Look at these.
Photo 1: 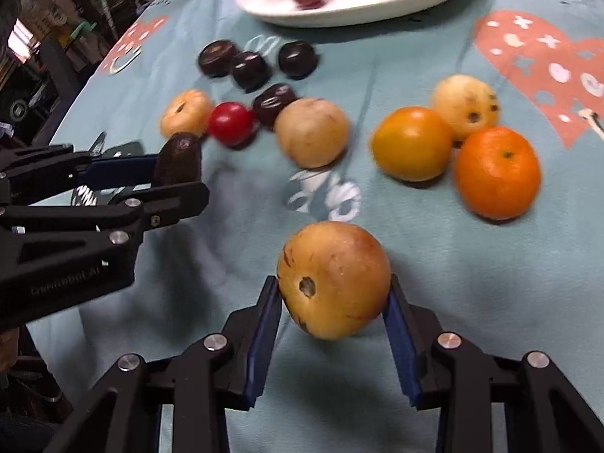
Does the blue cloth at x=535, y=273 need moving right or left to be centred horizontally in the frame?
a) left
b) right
a) left
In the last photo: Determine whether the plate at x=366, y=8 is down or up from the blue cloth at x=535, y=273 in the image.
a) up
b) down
a) up
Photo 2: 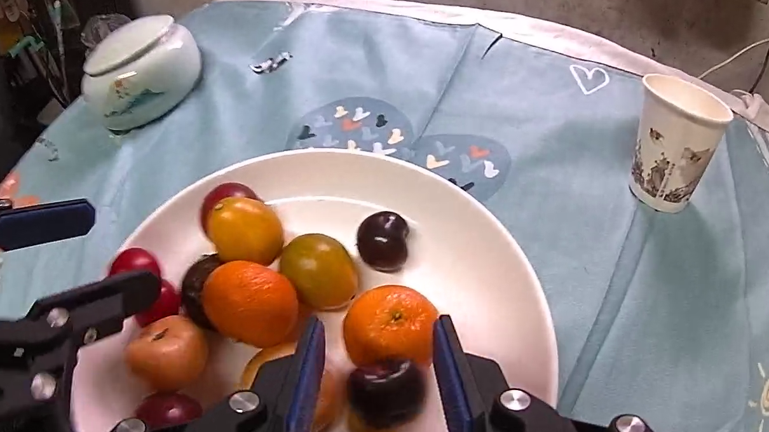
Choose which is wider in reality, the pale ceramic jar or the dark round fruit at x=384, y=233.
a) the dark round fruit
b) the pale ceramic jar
b) the pale ceramic jar
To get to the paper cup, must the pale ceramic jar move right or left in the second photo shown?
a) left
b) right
b) right
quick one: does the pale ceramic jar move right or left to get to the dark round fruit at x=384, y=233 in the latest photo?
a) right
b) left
a) right
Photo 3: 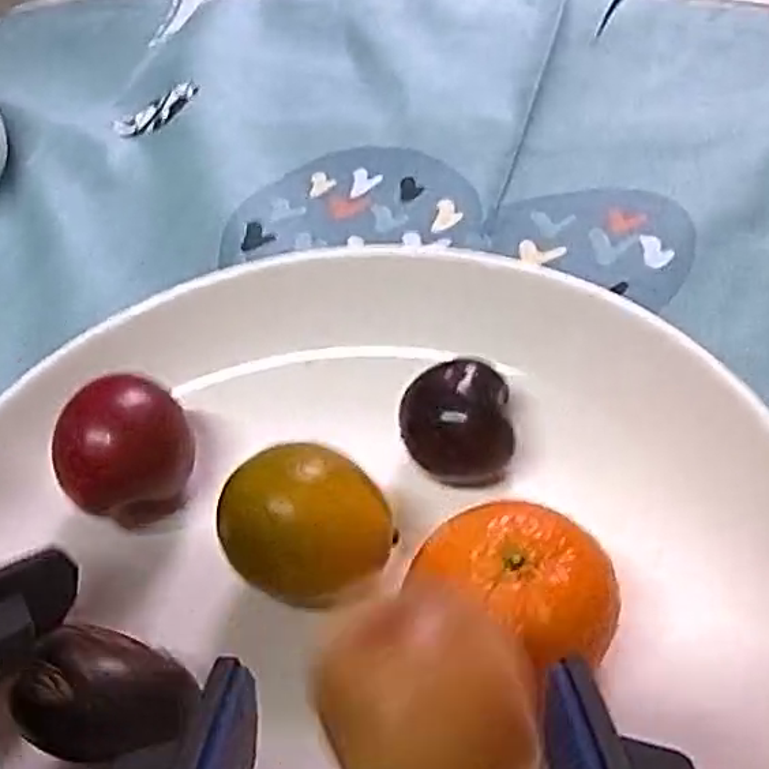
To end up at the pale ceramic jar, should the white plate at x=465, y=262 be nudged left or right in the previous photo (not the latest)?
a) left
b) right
a) left
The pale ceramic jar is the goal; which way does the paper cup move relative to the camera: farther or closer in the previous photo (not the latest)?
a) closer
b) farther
b) farther
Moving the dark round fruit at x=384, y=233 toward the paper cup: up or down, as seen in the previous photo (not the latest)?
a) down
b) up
b) up
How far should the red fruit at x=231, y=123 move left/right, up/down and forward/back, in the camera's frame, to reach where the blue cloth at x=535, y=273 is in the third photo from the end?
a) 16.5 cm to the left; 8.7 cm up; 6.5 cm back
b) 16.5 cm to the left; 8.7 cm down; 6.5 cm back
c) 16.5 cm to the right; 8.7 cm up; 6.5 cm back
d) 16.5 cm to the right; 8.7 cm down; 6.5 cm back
d) 16.5 cm to the right; 8.7 cm down; 6.5 cm back
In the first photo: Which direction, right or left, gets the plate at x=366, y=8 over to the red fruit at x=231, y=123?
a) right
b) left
b) left
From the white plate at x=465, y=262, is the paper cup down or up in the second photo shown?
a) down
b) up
b) up
